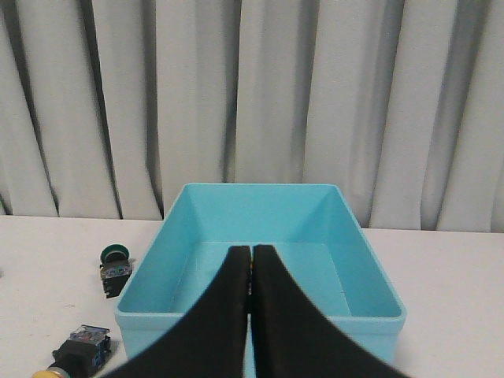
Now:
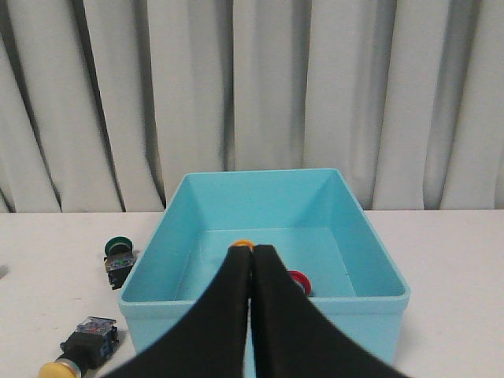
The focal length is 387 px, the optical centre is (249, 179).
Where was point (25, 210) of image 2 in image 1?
[22, 213]
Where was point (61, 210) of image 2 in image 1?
[59, 215]
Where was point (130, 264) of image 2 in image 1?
[125, 273]
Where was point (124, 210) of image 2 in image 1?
[121, 217]
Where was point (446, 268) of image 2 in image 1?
[441, 289]
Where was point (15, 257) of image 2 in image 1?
[10, 260]
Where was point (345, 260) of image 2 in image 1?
[341, 277]
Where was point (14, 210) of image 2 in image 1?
[11, 212]
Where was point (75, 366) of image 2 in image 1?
[66, 375]
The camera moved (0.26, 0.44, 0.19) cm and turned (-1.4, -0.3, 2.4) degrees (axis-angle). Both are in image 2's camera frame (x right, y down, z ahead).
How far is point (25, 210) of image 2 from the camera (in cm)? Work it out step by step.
In image 1: (22, 213)
Lens distortion: small
Without the rotation = (22, 213) rotated by (1.4, 0.3, -2.4) degrees = (27, 213)
Shift in y = 213 − 210 = 3 px, too small to triangulate
Depth ≈ 71.1 cm
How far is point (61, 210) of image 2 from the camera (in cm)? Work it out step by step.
In image 1: (59, 215)
Lens distortion: small
Without the rotation = (59, 215) rotated by (1.4, 0.3, -2.4) degrees = (63, 213)
Shift in y = 213 − 210 = 3 px, too small to triangulate
Depth ≈ 72.0 cm
